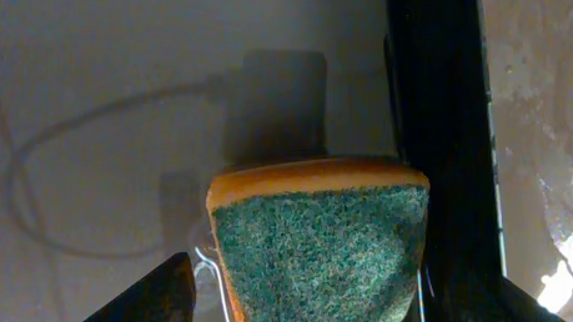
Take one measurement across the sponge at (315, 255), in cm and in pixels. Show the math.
Physical span ≈ 4.5 cm
Edges: (220, 255), (421, 255)
Span in pixels = 421 - 220 = 201 px
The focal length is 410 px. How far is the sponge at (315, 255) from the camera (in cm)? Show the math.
Distance = focal length × physical span / span in pixels = 410 × 4.5 / 201 = 9.2 cm
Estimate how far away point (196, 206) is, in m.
0.115
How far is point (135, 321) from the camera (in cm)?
6.6
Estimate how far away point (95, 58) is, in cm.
10.8
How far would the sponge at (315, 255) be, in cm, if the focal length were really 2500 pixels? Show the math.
Distance = focal length × physical span / span in pixels = 2500 × 4.5 / 201 = 56.0 cm
